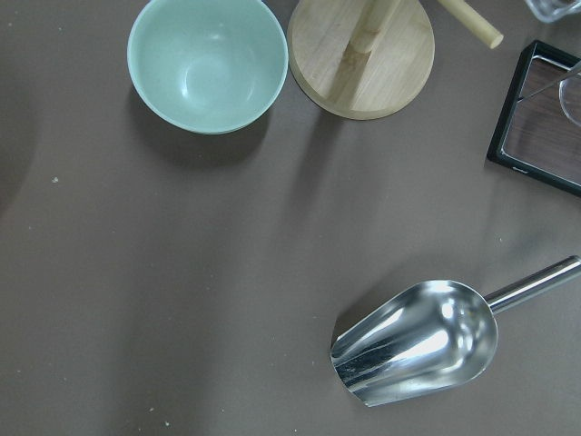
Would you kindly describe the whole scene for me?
Several items are spread out on a dark grey-brown surface, including a pale green bowl, a wooden stand with a round base and a shiny scoop. Near the right edge there is a black-edged rectangular item, with clear, glass-like objects close by. Much of the surface is empty, apart from a few small specks.
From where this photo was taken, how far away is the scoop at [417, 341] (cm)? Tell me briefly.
Approximately 38.6 cm.
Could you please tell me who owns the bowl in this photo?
I'm sorry, but the photo can't show who owns the bowl.
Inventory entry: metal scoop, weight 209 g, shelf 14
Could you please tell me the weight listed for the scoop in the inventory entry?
209 g
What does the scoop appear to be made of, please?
Shiny metal, perhaps stainless steel.
